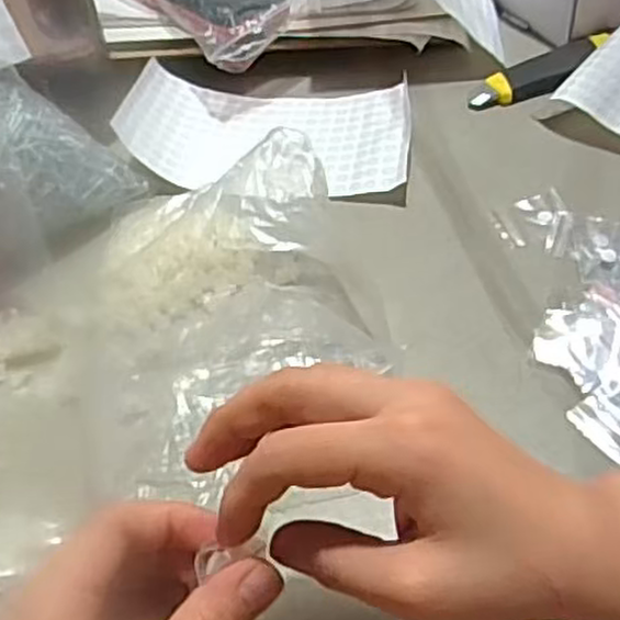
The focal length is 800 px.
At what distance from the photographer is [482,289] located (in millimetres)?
485

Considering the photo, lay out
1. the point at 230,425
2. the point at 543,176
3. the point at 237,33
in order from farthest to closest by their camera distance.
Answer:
1. the point at 237,33
2. the point at 543,176
3. the point at 230,425

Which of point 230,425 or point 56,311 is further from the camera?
point 56,311

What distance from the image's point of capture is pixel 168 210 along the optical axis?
511 mm

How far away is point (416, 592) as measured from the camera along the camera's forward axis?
0.261 meters

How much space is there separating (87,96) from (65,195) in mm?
105

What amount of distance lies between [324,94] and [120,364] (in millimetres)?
300

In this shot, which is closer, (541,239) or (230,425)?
(230,425)

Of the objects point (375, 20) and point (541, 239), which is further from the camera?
point (375, 20)

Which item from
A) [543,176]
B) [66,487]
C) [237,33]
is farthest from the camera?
[237,33]

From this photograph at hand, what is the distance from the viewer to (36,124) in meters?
0.519

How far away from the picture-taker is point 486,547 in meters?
0.259

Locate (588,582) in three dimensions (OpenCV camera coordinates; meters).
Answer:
(0.091, 0.088, 0.263)

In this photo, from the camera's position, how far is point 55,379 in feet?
1.546

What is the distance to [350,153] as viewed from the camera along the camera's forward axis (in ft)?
1.911

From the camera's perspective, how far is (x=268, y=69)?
0.659 meters

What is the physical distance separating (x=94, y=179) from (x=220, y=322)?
141mm

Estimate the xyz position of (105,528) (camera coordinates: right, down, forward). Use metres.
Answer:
(-0.073, 0.077, 0.299)

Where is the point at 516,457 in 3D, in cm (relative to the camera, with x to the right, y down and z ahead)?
(7.1, 5.0, 27.5)

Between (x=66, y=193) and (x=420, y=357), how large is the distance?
0.837 feet

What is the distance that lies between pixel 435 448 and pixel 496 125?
39.7 cm

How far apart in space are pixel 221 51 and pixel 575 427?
0.385 meters

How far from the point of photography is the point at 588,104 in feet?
1.852
